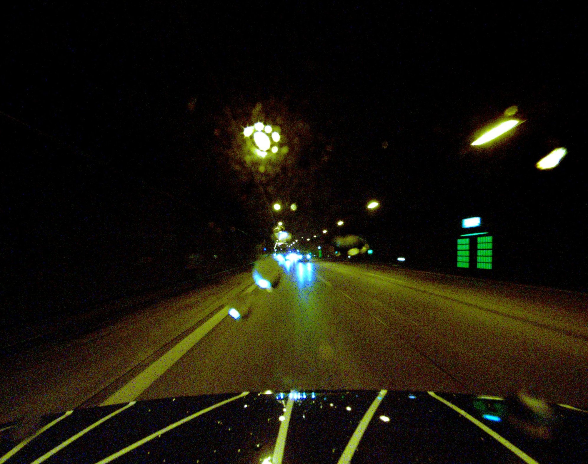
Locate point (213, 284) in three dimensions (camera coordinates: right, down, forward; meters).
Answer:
(-4.60, 3.01, 15.09)

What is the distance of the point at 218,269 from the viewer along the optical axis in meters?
20.4

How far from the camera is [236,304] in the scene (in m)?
8.88

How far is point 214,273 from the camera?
19.2 metres

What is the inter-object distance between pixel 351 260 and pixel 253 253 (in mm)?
15744

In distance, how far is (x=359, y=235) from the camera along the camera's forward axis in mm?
39854

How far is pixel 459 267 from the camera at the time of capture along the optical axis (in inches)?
654

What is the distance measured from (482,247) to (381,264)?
13.7 metres

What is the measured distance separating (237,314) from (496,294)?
8.47m

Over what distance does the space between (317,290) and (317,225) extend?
75.6 feet

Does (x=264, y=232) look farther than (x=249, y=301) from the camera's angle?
Yes

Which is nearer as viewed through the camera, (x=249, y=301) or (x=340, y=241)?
(x=249, y=301)

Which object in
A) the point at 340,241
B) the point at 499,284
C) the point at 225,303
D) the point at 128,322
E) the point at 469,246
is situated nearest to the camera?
the point at 128,322

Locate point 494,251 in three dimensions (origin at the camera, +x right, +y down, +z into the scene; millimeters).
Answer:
(10410, 1020, 13916)

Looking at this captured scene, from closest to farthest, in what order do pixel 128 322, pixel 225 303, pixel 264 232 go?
pixel 128 322 < pixel 225 303 < pixel 264 232

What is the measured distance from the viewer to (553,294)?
8.54m

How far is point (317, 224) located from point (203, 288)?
21.3 m

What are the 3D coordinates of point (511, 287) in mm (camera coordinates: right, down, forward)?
(8460, 2162, 10307)

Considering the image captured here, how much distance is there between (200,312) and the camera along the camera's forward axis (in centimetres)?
776

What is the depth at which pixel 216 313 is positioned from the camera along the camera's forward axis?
24.6 ft

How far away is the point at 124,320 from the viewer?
7048 millimetres

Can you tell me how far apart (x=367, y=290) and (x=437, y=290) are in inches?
105
